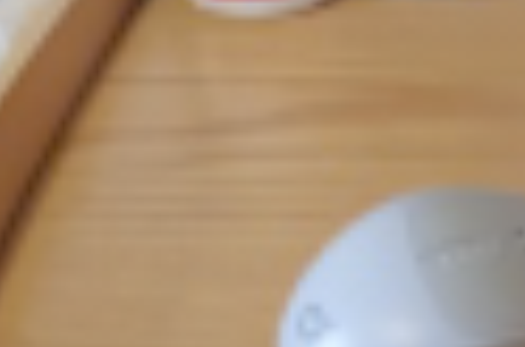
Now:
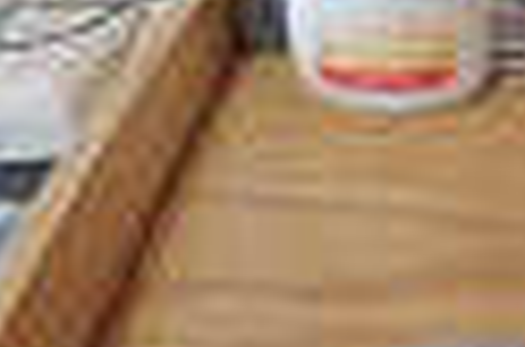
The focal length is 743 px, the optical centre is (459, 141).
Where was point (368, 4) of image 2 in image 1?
out of view
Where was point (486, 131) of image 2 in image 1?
[333, 27]
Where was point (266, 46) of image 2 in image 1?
out of view
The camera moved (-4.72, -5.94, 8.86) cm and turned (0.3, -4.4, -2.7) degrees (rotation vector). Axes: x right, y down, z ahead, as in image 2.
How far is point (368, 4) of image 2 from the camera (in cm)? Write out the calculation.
In image 1: out of view, so can't triangulate
Depth ≈ 27.7 cm
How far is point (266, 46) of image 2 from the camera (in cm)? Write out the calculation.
In image 1: out of view, so can't triangulate
Depth ≈ 35.7 cm
